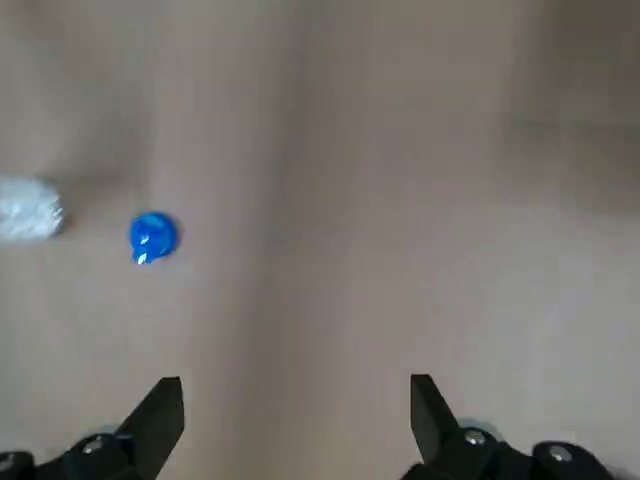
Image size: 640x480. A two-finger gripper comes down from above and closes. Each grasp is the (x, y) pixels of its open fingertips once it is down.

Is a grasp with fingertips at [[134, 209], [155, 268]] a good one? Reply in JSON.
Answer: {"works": true}

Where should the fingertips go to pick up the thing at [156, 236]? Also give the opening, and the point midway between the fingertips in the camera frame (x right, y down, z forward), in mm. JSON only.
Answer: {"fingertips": [[137, 209], [160, 266]], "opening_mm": 84, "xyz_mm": [-238, -5, 534]}

